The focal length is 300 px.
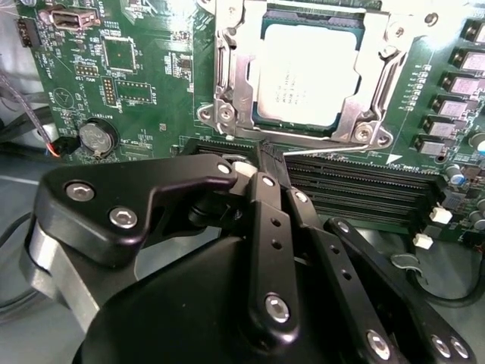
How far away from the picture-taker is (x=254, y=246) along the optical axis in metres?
0.080

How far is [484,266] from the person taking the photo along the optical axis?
164 millimetres

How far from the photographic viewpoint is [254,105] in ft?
0.486

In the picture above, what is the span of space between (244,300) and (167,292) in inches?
0.67

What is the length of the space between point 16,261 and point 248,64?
156mm

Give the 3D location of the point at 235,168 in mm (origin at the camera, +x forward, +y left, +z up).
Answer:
(125, 3, 5)

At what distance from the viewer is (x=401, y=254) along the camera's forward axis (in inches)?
6.93

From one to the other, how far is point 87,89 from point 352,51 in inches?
5.48

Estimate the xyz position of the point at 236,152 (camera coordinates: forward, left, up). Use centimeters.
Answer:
(16.8, 0.3, 1.6)

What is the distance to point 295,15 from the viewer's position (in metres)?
0.124

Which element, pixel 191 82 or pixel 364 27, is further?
pixel 191 82

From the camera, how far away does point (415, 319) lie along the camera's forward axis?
3.18 inches

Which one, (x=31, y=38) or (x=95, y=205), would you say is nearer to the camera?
(x=95, y=205)

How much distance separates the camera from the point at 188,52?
5.70 inches

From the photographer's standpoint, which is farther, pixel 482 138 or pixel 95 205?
pixel 482 138

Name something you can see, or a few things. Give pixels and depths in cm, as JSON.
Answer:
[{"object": "brushed metal collar", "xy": [46, 258], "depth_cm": 7.3}]

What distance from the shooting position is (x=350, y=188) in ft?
0.566

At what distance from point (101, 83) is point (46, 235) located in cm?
11.6
